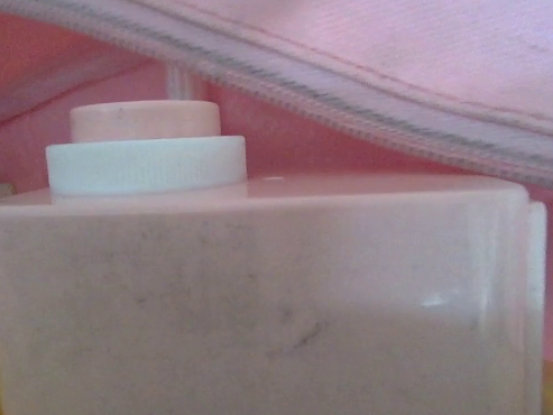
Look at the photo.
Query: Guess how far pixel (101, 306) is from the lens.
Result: 0.059 m.
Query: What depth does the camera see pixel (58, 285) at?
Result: 0.059 m.
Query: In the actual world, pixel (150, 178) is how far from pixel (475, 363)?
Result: 0.052 m.
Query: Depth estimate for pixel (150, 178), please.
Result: 0.066 m.
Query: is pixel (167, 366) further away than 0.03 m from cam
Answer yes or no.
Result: Yes.
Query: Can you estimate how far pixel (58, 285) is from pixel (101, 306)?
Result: 0.007 m.
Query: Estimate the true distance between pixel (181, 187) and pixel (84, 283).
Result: 0.020 m.
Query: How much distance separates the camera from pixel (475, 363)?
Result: 0.060 m.
